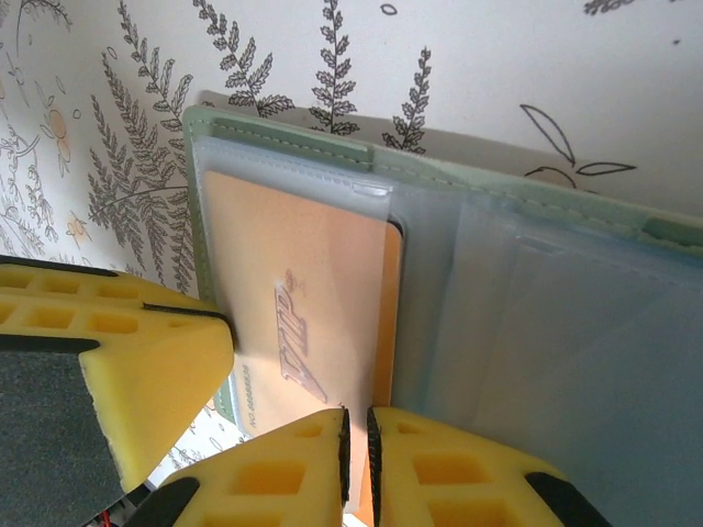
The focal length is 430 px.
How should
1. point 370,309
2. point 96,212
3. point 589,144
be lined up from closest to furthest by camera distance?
point 589,144, point 370,309, point 96,212

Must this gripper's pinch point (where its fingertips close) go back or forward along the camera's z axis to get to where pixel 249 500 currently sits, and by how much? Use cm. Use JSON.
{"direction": "back", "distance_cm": 3.5}

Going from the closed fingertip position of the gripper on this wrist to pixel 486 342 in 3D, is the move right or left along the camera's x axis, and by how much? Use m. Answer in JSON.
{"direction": "right", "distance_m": 0.022}

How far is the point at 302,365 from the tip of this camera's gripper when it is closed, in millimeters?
20

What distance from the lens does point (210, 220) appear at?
0.109 metres

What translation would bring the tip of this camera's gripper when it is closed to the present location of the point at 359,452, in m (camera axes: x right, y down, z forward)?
(0.000, 0.009, 0.008)

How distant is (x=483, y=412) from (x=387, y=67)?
0.066 metres

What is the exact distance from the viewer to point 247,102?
100 millimetres

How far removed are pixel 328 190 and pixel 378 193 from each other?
0.034ft

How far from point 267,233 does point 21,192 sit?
0.196 metres

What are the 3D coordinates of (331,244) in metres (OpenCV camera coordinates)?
(-0.005, -0.004, 0.085)

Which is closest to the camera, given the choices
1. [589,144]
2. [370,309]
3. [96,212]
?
[589,144]

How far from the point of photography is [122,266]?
171mm

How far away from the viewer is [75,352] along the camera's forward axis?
81 mm

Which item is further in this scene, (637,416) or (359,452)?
(359,452)

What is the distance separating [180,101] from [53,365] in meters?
0.073

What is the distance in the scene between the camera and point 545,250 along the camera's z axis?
0.211 feet

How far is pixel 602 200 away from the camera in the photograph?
61 millimetres

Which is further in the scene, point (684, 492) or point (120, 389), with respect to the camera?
point (120, 389)

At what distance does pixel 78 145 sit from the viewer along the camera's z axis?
161mm

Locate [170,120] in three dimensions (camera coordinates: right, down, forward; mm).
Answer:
(-52, -40, 120)

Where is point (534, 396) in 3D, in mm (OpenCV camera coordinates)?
(31, 23, 74)

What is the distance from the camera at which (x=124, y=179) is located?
147 mm

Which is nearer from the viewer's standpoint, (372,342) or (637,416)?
(637,416)

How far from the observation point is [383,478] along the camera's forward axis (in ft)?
0.210

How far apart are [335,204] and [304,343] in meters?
0.036
